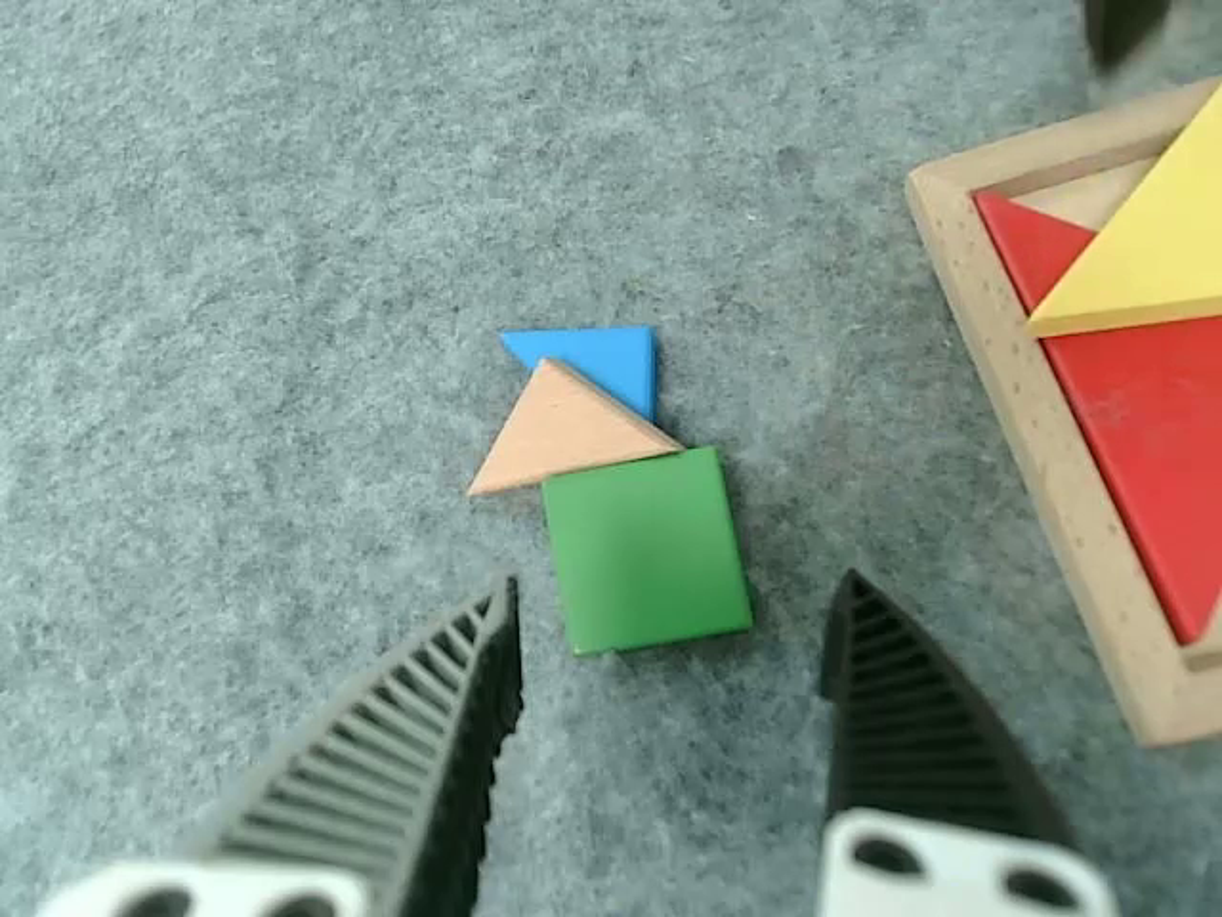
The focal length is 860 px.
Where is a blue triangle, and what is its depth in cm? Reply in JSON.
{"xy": [613, 358], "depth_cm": 16.6}
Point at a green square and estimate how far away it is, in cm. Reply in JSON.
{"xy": [642, 530], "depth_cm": 15.0}
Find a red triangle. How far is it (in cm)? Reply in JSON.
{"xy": [1142, 386], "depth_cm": 14.9}
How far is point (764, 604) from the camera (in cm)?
15.4
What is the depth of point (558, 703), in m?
0.156
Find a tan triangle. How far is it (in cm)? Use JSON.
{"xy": [566, 425], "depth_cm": 15.6}
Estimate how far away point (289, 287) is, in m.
0.196
